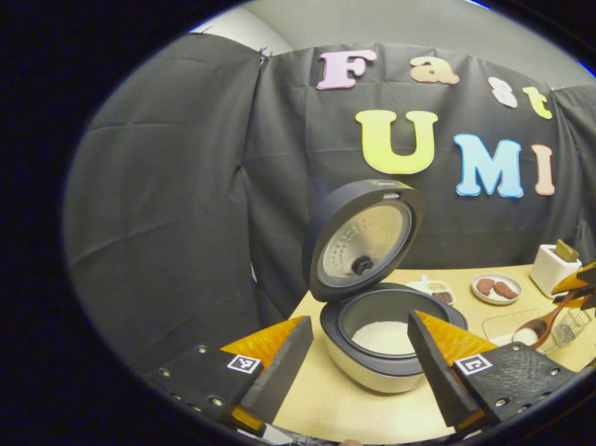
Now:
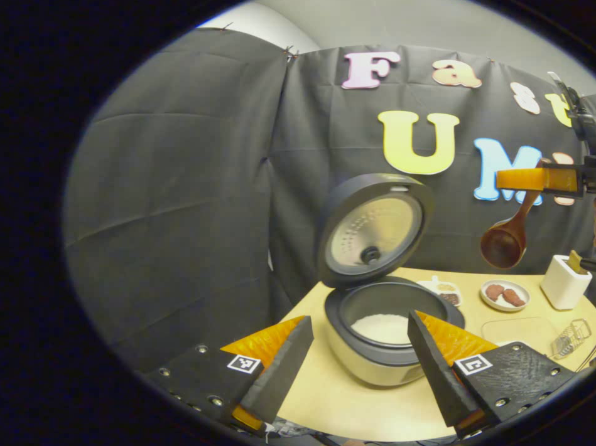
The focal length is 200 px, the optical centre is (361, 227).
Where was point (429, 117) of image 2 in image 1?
[408, 115]
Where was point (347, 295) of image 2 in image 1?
[343, 308]
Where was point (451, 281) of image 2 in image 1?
[441, 280]
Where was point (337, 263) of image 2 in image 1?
[328, 276]
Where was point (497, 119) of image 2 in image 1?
[475, 114]
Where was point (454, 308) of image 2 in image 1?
[451, 309]
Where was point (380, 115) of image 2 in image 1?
[358, 115]
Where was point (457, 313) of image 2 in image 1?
[457, 315]
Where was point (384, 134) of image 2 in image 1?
[362, 135]
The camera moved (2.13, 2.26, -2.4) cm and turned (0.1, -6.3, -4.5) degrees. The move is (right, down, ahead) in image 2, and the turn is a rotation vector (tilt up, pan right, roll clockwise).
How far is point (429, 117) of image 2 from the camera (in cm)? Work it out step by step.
Same point in image 1: (408, 115)
Lens distortion: too large to triangulate
Depth ≈ 75.1 cm
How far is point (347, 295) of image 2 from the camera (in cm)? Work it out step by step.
Same point in image 1: (343, 308)
Lens distortion: too large to triangulate
Depth ≈ 41.3 cm
